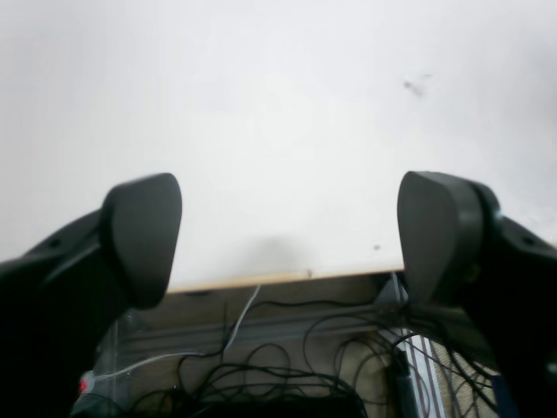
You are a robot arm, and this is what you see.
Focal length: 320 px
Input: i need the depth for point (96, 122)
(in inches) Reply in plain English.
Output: Point (96, 122) lies at roughly 7.8 in from the camera.
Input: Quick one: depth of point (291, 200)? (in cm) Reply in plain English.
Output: Point (291, 200) is at a depth of 16.8 cm.
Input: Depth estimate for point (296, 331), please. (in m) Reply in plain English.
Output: Point (296, 331) lies at roughly 0.838 m from the camera.
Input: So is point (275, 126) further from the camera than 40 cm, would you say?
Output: no
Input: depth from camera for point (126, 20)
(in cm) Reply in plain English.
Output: The distance between the lens and point (126, 20) is 21.4 cm.
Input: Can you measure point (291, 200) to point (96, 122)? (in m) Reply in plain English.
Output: Taking depth into account, point (291, 200) and point (96, 122) are 0.129 m apart.
